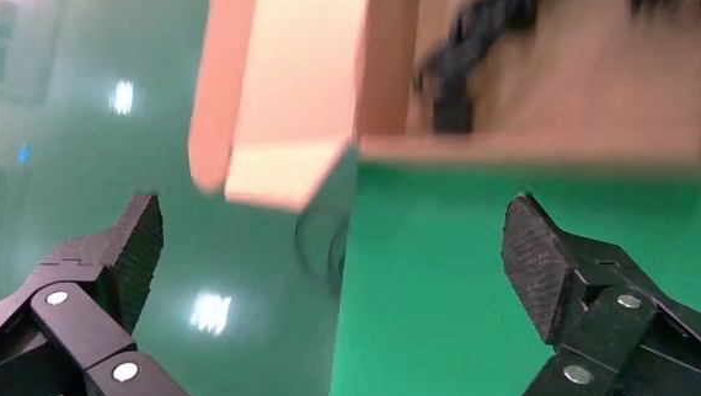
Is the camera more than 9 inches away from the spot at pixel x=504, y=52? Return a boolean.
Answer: true
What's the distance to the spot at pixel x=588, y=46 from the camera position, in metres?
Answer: 0.285 metres from the camera.
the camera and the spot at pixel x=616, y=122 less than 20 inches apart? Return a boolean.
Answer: true
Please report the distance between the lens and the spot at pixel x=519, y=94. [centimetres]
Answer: It's 30.2 centimetres away.
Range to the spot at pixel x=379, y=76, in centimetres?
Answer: It's about 32.1 centimetres away.
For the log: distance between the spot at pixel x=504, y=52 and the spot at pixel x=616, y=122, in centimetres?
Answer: The distance is about 7.3 centimetres.
